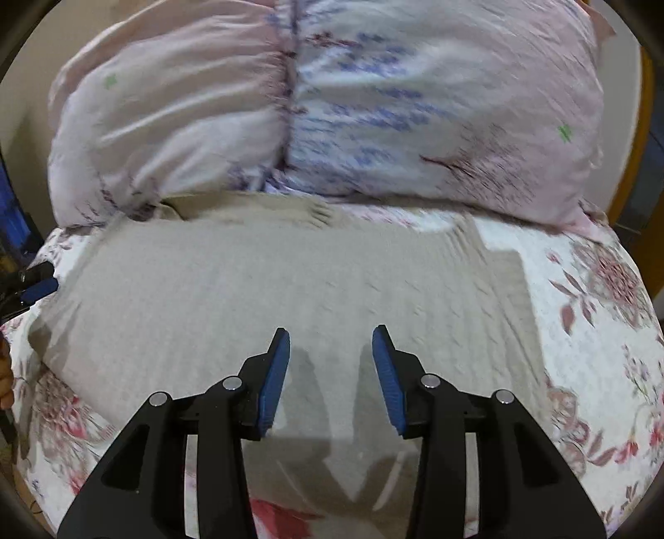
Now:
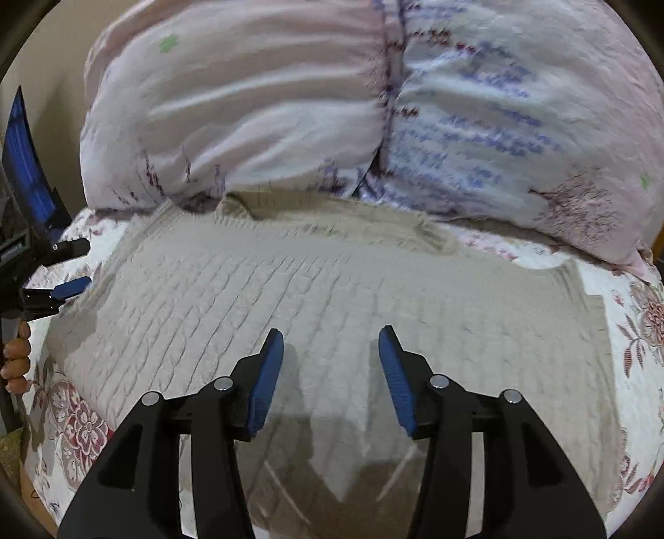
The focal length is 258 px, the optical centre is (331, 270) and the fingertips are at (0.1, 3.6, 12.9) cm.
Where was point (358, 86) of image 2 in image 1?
[257, 96]
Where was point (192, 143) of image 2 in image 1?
[132, 162]
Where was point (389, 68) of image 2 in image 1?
[287, 74]
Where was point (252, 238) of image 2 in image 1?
[187, 238]
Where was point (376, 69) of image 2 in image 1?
[272, 78]
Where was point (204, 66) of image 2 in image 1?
[137, 99]
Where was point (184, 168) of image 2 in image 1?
[128, 184]
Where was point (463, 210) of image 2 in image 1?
[363, 189]
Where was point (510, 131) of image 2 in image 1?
[390, 108]
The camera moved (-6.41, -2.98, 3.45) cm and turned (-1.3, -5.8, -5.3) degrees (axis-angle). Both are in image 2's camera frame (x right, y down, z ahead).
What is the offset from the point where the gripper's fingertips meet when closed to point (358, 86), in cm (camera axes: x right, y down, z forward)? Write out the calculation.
Match in image 1: (257, 96)
Lens distortion: too large to triangulate
Estimated depth ≈ 18.8 cm
Right of the camera ≈ 2.5 cm
Down from the camera ≈ -16.7 cm
From the fingertips = (right, down, depth) - fingertips = (2.5, -16.7, 18.8) - (0.1, 3.6, 12.9) = (2.4, -20.3, 5.9) cm
Between the fingers? no
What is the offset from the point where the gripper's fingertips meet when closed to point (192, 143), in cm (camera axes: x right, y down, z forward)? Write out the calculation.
Match in image 1: (132, 162)
Lens distortion: too large to triangulate
Estimated depth ≈ 20.6 cm
Right of the camera ≈ -13.8 cm
Down from the camera ≈ -12.7 cm
From the fingertips = (right, down, depth) - fingertips = (-13.8, -12.7, 20.6) - (0.1, 3.6, 12.9) = (-13.9, -16.3, 7.7) cm
Between the fingers? no
